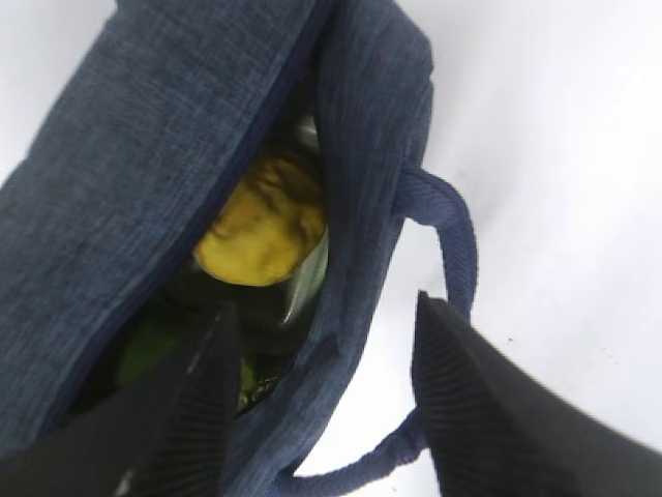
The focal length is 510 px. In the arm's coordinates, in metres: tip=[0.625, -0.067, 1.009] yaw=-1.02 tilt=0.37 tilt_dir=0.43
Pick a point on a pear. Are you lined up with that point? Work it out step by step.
Pear: at (264, 233)
Where the gripper would land: (305, 250)
Offset right in the picture ≈ -0.020 m
Offset up in the picture ≈ 0.018 m
Picture right, in the arm's axes = (cos(yaw), sin(yaw)) = (cos(-1.02), sin(-1.02)) = (0.523, -0.852)
Picture up, in the arm's axes = (-sin(yaw), cos(yaw)) = (0.852, 0.523)
Move = offset right * picture right + offset up * picture up = -0.020 * (0.523, -0.852) + 0.018 * (0.852, 0.523) = (0.005, 0.026) m
New position = tip + move = (0.625, -0.067) + (0.005, 0.026) = (0.630, -0.041) m
Distance to move = sqrt(0.005^2 + 0.026^2) = 0.026 m
Lined up (within 0.02 m)? 0.026 >= 0.02, so no
